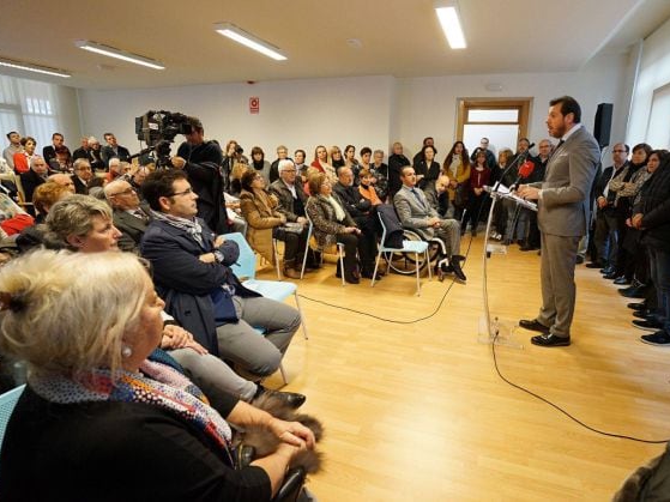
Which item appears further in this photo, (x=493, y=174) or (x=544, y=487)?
(x=493, y=174)

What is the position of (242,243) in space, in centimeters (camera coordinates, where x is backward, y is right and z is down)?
(-266, -62, -5)

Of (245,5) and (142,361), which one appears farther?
(245,5)

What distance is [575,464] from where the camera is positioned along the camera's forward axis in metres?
1.65

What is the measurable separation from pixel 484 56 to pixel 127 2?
4781mm

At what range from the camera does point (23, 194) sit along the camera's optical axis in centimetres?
573

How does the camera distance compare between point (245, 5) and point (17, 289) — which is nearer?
point (17, 289)

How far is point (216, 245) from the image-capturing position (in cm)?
224

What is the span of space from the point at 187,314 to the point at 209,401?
736 mm

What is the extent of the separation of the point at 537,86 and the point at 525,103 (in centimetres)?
33

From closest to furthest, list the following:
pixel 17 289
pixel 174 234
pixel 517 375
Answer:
1. pixel 17 289
2. pixel 174 234
3. pixel 517 375

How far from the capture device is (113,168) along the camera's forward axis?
16.3ft

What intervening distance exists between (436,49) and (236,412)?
5.73 meters

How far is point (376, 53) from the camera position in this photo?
5726mm

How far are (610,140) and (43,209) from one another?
8007 mm

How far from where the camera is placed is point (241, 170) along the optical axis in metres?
4.94

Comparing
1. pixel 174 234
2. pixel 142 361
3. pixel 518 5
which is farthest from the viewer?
pixel 518 5

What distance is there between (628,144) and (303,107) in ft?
19.5

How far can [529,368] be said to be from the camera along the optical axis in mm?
2425

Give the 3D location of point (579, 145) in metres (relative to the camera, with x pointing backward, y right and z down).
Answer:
(-2.33, 1.50, -0.65)

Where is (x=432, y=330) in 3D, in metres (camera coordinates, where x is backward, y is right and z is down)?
(-3.01, 0.76, 0.62)

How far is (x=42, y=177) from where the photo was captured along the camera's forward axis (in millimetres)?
5427

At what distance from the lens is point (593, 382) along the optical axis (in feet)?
7.44
